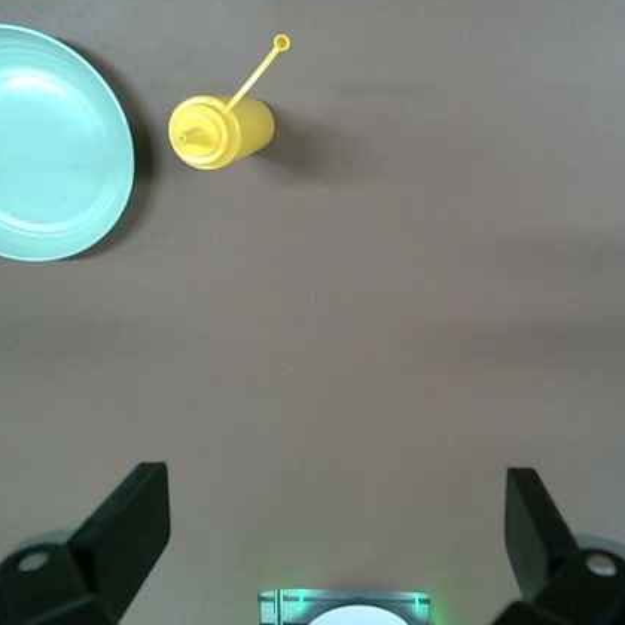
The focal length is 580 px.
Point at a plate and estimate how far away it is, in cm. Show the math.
Position in the image: (17, 152)
Edge pixels: (17, 27), (17, 258)
Apparent span = 258 - 27 = 231 px
True span ≈ 19.8 cm
Distance = focal length · true span / apparent span = 580 · 19.8 / 231 = 49.7 cm
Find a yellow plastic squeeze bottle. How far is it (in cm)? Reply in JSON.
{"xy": [213, 130], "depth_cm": 36.8}
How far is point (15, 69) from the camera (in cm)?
49.0
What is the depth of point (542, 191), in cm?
53.3
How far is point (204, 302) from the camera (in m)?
0.559
